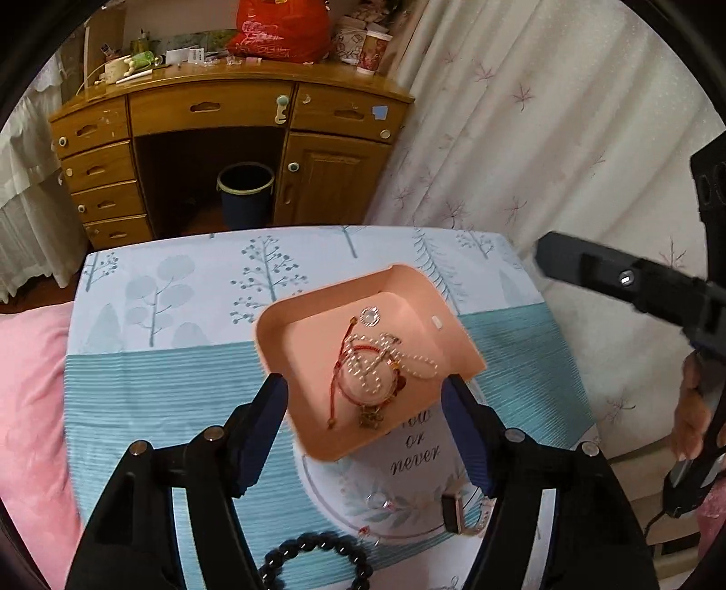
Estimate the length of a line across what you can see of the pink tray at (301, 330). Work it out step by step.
Physical span ≈ 13.9 cm
Edges: (330, 285), (403, 422)
Span in the image = √((403 - 330)² + (422 - 285)²) = 155 px
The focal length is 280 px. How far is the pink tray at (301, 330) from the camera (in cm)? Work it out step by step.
Distance from the camera = focal length · physical span / span in the image = 280 · 13.9 / 155 = 25.1 cm
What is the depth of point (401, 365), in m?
0.264
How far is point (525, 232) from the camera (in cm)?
46.8
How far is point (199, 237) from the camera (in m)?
0.275
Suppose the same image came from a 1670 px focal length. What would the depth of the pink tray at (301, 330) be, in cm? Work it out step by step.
Distance from the camera = focal length · physical span / span in the image = 1670 · 13.9 / 155 = 149.8 cm
